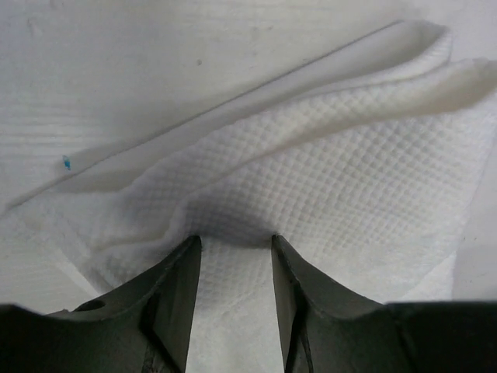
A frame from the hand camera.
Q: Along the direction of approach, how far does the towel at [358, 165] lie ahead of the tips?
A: 2.4 cm.
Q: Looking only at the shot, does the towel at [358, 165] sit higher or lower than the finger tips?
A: Higher.
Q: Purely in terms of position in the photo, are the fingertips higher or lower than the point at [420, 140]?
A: Lower.
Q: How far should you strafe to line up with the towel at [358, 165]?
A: Right by 5.8 cm.
